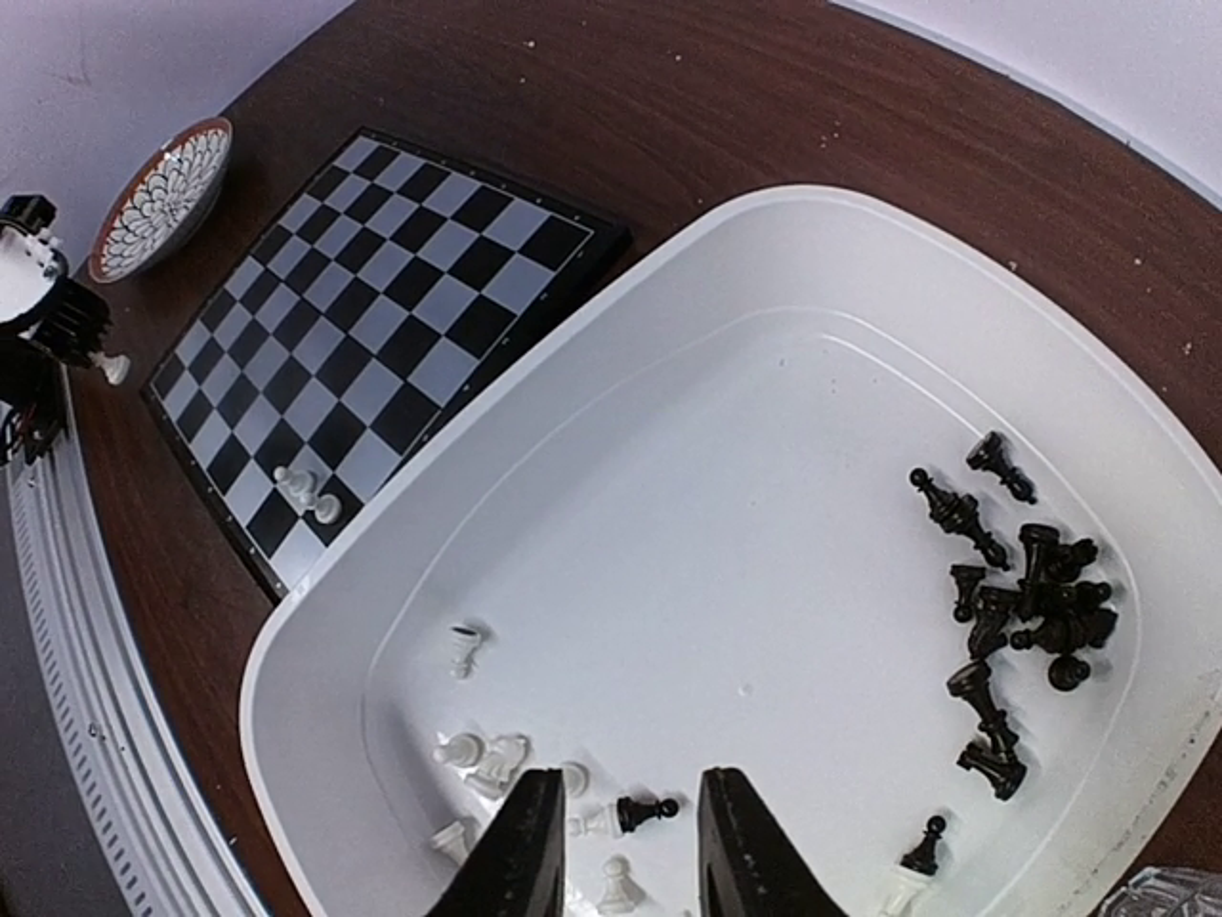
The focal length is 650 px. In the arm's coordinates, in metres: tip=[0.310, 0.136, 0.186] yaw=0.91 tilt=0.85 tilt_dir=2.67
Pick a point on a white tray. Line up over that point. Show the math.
White tray: pixel (690, 539)
Spot straight below the gripper: (720, 750)
Error right in the picture: about -0.010 m
Error up in the picture: about 0.092 m
Picture right, in the arm's axes = (cos(yaw), sin(yaw)) = (cos(0.91), sin(0.91)) = (0.614, 0.790)
Picture up, in the arm's axes = (-sin(yaw), cos(yaw)) = (-0.790, 0.614)
Move = error right * picture right + error up * picture up = -0.010 * (0.614, 0.790) + 0.092 * (-0.790, 0.614) = (-0.079, 0.049) m
Goal = tip + move = (0.310, 0.136) + (-0.079, 0.049) = (0.231, 0.185) m
Length of the move = sqrt((-0.079)^2 + 0.049^2) = 0.093 m
Lined up to begin with (within 0.02 m)? 0.093 >= 0.02, so no
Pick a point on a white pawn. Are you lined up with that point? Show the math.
White pawn: pixel (464, 749)
Spot straight below the gripper: (720, 750)
Error right in the picture: about -0.115 m
Error up in the picture: about -0.001 m
Picture right, in the arm's axes = (cos(yaw), sin(yaw)) = (cos(0.91), sin(0.91)) = (0.614, 0.790)
Picture up, in the arm's axes = (-sin(yaw), cos(yaw)) = (-0.790, 0.614)
Move = error right * picture right + error up * picture up = -0.115 * (0.614, 0.790) + (-0.001) * (-0.790, 0.614) = (-0.070, -0.091) m
Goal = tip + move = (0.310, 0.136) + (-0.070, -0.091) = (0.240, 0.045) m
Length of the move = sqrt((-0.070)^2 + (-0.091)^2) = 0.115 m
Lined up (within 0.02 m)? 0.115 >= 0.02, so no
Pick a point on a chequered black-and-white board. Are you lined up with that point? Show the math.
Chequered black-and-white board: pixel (413, 272)
Spot straight below the gripper: (720, 750)
Error right in the picture: about -0.164 m
Error up in the picture: about 0.263 m
Picture right, in the arm's axes = (cos(yaw), sin(yaw)) = (cos(0.91), sin(0.91)) = (0.614, 0.790)
Picture up, in the arm's axes = (-sin(yaw), cos(yaw)) = (-0.790, 0.614)
Move = error right * picture right + error up * picture up = -0.164 * (0.614, 0.790) + 0.263 * (-0.790, 0.614) = (-0.308, 0.032) m
Goal = tip + move = (0.310, 0.136) + (-0.308, 0.032) = (0.002, 0.168) m
Length of the move = sqrt((-0.308)^2 + 0.032^2) = 0.310 m
Lined up (within 0.02 m)? 0.310 >= 0.02, so no
